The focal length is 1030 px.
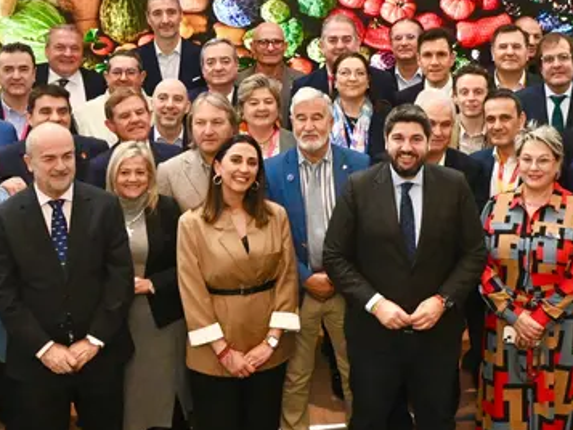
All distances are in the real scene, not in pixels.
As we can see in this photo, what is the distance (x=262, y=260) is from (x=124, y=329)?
548 mm

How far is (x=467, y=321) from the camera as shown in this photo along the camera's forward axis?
14.7 ft

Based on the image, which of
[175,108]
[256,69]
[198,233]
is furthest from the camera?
[256,69]

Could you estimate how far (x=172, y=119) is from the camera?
4.54 meters

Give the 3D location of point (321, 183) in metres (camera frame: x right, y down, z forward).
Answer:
(0.14, -0.12, 4.03)

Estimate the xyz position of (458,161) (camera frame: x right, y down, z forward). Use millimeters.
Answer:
(690, -215, 4095)

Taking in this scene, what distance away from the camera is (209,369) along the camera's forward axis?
363 cm

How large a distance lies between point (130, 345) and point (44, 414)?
36 cm

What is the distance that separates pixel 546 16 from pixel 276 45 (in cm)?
201

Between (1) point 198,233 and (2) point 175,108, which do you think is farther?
(2) point 175,108

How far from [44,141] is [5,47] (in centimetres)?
167

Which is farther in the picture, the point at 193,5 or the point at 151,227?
the point at 193,5

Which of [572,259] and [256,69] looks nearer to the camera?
[572,259]

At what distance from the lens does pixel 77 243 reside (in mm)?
3531

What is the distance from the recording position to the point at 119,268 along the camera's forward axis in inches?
141

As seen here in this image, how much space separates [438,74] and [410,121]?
1.62m

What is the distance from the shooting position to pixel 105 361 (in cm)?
367

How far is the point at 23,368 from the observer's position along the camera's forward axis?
3.63m

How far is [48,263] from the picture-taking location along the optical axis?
352cm

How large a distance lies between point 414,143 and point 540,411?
1.14 metres

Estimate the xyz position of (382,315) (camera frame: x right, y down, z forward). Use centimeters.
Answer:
(33, 34, 357)

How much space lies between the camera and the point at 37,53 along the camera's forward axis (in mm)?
6303

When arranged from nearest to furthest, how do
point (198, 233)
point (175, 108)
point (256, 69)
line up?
1. point (198, 233)
2. point (175, 108)
3. point (256, 69)
